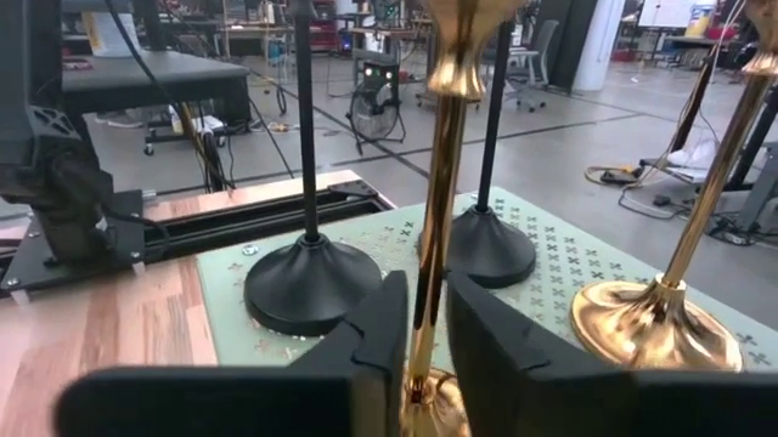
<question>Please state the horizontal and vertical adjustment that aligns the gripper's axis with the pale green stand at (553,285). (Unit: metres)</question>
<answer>Right: 0.074 metres, then down: 0.048 metres</answer>
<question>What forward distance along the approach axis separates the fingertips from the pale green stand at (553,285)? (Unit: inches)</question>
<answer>Around 3.4 inches</answer>
